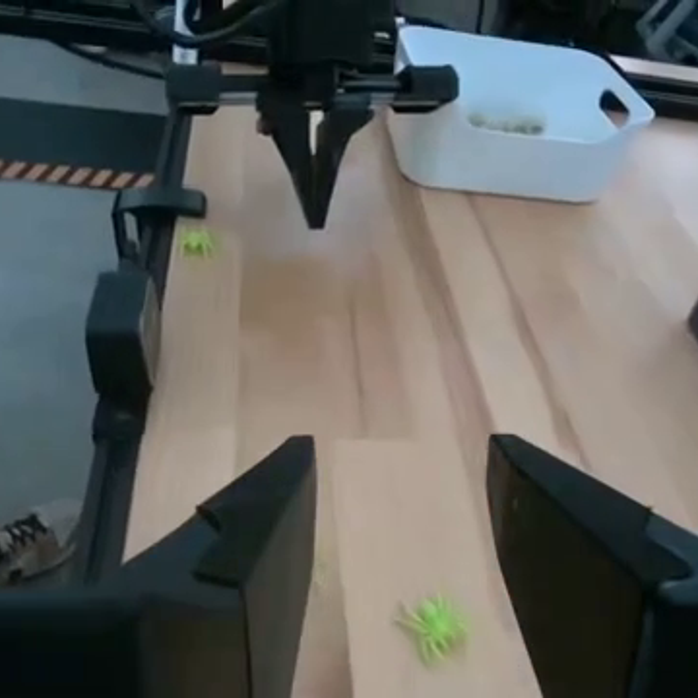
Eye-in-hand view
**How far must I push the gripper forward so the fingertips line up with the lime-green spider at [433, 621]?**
About 4.9 inches, forward only.

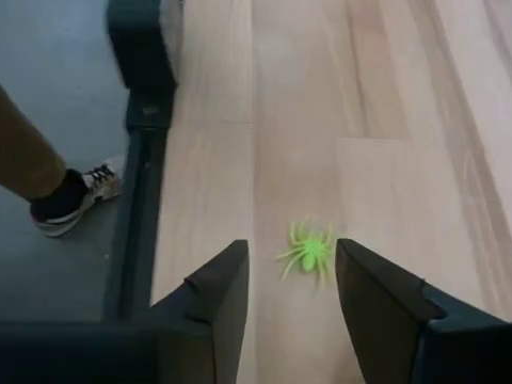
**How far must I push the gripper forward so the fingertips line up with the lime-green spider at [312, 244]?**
About 2.7 inches, forward only.

